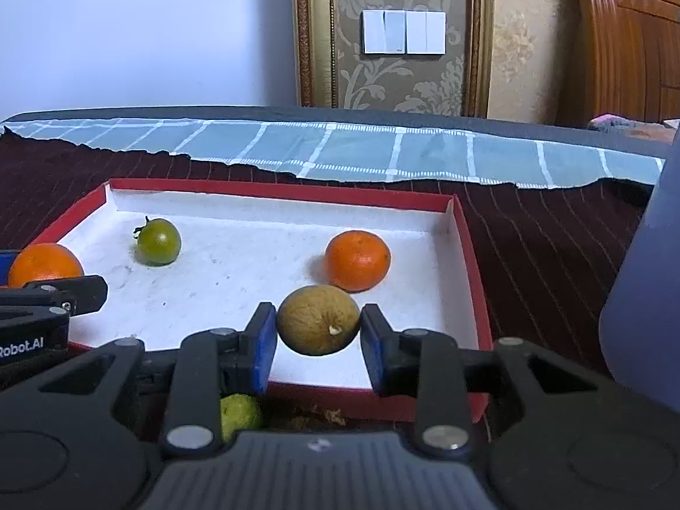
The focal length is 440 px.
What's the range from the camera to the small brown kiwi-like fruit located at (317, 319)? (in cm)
13.1 cm
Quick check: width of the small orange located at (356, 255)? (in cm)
4.3 cm
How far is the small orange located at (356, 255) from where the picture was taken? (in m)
0.279 m
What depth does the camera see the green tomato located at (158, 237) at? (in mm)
310 mm
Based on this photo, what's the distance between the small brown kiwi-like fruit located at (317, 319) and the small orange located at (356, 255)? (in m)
0.150 m
